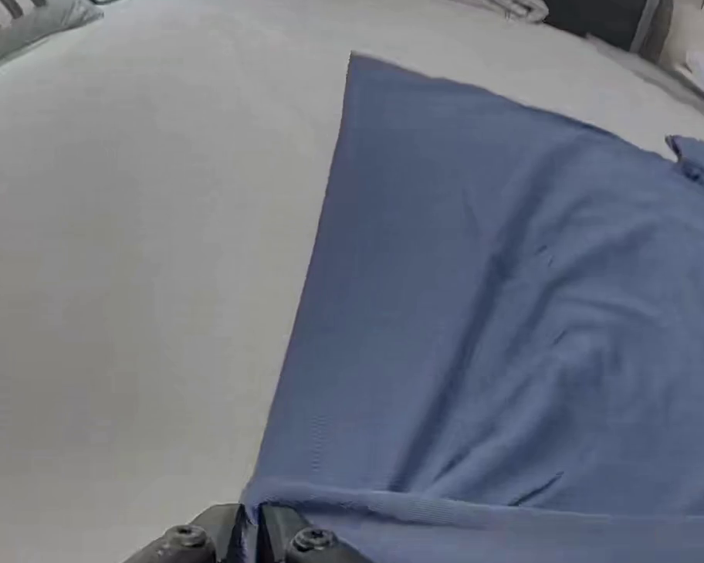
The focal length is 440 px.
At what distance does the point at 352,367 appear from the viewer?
0.178 meters

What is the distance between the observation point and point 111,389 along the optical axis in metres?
0.150

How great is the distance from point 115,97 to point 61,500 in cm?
33.7

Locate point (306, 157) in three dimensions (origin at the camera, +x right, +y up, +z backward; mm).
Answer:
(-28, 82, -285)

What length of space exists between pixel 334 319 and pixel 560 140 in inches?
12.98

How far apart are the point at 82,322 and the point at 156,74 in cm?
30.4

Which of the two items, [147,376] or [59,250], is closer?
[147,376]

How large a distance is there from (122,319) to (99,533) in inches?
3.68

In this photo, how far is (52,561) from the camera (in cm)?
10.1

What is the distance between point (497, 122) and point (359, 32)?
0.930 feet

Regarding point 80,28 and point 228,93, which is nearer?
point 228,93

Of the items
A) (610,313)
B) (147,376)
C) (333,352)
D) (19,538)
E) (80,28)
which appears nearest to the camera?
(19,538)

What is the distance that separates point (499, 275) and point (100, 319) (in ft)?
0.663

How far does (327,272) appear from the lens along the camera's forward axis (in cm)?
21.4

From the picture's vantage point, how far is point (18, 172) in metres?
0.238

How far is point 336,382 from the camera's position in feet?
0.566

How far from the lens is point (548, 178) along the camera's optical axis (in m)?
0.325

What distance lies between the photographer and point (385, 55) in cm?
48.7

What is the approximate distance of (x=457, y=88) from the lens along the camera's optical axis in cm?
43.3

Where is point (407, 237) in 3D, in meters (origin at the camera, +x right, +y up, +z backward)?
(0.031, 0.024, -0.243)

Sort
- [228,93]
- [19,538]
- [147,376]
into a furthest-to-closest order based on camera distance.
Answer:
[228,93] > [147,376] > [19,538]

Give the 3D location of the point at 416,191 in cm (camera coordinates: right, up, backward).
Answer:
(4.2, 5.7, -27.6)

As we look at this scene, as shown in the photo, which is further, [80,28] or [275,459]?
[80,28]
